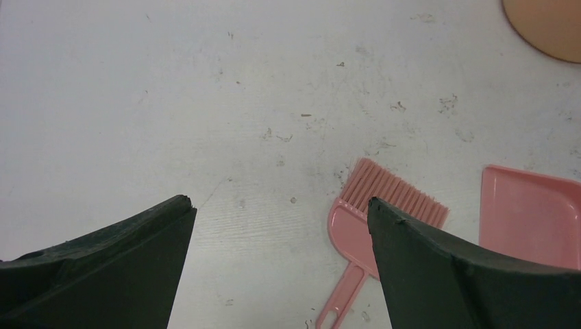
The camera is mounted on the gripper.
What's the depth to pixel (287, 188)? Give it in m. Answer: 0.345
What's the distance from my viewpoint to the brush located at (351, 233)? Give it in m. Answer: 0.334
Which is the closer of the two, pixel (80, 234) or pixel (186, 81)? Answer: pixel (80, 234)
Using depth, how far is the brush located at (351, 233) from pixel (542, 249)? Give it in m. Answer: 0.226
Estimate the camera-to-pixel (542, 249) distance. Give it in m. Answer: 0.342
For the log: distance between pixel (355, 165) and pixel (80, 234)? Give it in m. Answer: 0.316
